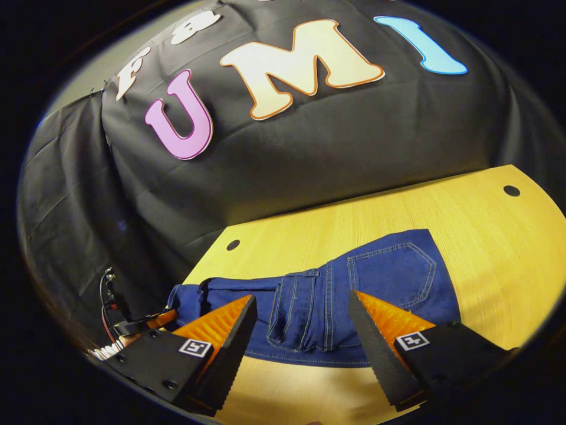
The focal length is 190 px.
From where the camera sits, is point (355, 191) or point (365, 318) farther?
point (355, 191)

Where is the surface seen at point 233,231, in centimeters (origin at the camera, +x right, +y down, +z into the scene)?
(-18.3, 7.9, 68.5)

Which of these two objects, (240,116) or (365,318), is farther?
(240,116)

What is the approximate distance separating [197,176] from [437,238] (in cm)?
70.1

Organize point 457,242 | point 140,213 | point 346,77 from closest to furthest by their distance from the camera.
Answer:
1. point 457,242
2. point 346,77
3. point 140,213

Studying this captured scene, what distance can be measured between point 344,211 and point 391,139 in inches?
10.09

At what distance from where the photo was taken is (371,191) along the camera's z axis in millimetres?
497

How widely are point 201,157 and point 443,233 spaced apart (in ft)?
2.253

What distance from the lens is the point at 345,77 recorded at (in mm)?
327

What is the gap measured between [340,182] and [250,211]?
311 mm

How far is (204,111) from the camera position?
0.453 meters

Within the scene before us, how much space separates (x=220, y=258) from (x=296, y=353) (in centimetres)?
43.9

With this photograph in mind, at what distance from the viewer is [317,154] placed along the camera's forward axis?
0.467 metres

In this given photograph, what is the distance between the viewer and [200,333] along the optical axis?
8.3cm

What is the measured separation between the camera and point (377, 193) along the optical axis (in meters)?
0.503

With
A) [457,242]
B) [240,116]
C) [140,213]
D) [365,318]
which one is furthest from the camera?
[140,213]

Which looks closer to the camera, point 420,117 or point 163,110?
point 420,117

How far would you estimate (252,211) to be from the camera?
0.631m

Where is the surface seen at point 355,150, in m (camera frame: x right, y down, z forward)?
(0.179, -0.180, 0.433)

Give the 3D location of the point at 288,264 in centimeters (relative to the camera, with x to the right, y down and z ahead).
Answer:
(1.2, 13.5, 42.4)

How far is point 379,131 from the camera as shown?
15.19 inches

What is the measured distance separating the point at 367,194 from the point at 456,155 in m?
0.315

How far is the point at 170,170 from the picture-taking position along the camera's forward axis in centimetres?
60.4
